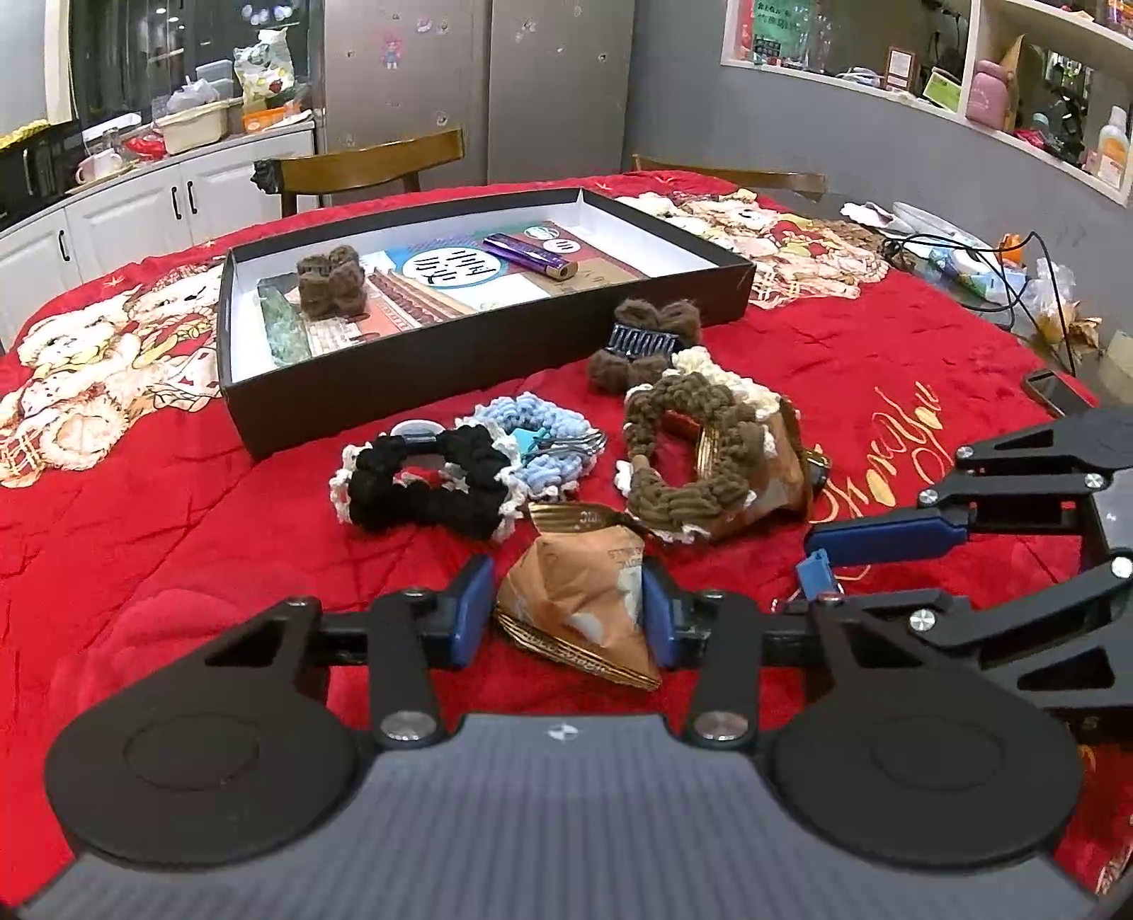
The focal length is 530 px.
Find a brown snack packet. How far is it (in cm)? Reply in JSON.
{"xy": [576, 586], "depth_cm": 13.3}
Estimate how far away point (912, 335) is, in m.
0.364
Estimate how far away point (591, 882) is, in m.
0.035
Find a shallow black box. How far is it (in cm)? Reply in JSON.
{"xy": [316, 397], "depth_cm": 21.5}
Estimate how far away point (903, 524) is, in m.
0.150
